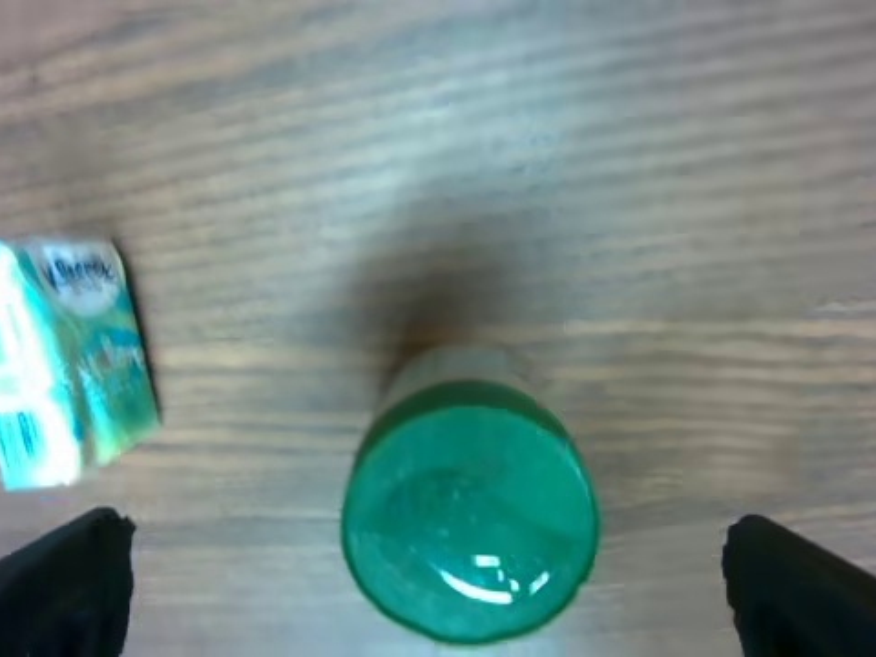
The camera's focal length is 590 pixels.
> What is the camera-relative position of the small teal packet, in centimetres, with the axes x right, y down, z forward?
(-12.2, -1.1, 17.8)
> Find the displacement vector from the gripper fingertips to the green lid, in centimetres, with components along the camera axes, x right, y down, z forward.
(0.6, 0.7, 3.7)
